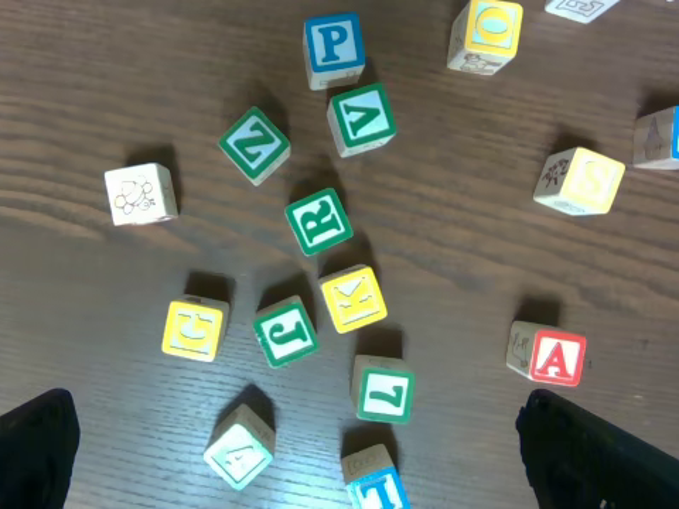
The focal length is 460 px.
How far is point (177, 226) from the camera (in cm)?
28.4
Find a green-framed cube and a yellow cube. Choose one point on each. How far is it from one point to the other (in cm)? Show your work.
Green-framed cube: pixel (255, 146), depth ≈ 25.2 cm
Yellow cube: pixel (352, 294), depth ≈ 25.6 cm
Difference in the image plane ≈ 9.8 cm
Depth difference = 25.6 - 25.2 = 0.4 cm
Total distance = √(difference in the image plane² + depth difference²) = √(9.8² + 0.4²) = 9.8 cm
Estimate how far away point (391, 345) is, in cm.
28.8
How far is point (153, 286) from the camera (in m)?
0.285
